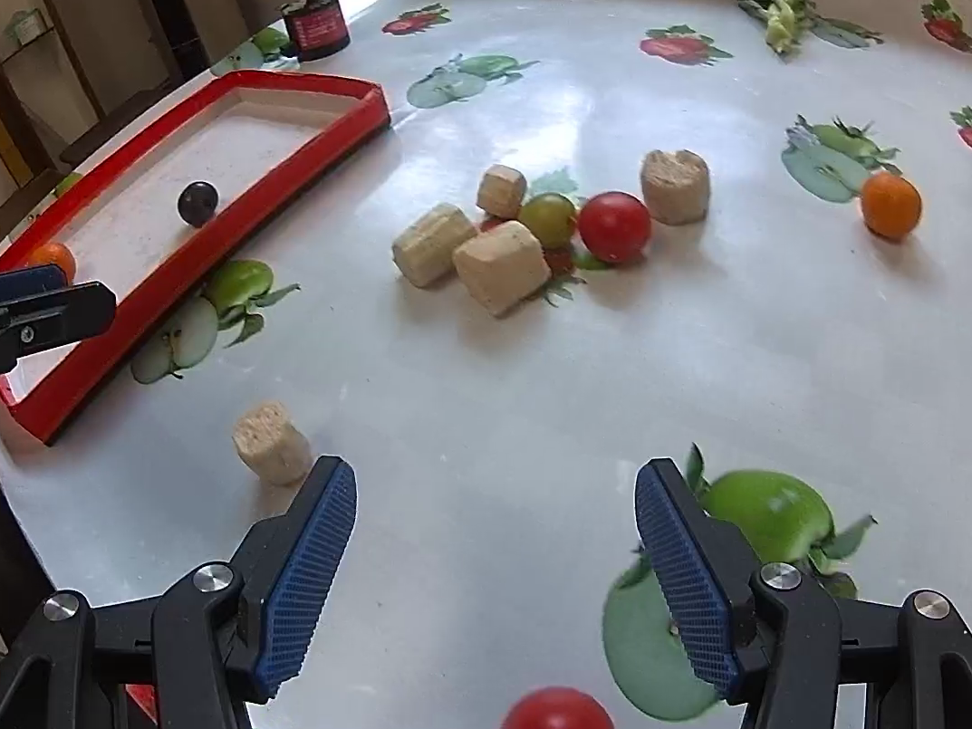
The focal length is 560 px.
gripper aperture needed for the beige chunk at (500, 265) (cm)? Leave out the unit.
3

